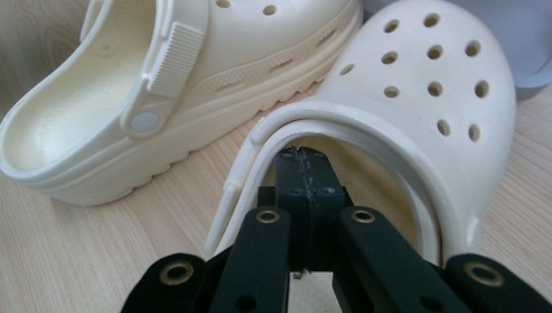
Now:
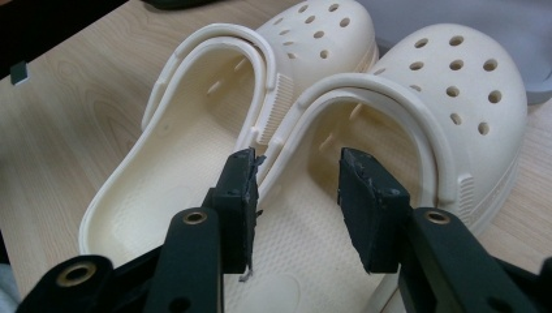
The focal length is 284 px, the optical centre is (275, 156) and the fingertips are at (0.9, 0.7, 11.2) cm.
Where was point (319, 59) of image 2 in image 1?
[260, 14]
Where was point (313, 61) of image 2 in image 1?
[249, 16]
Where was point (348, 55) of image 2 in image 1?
[303, 18]
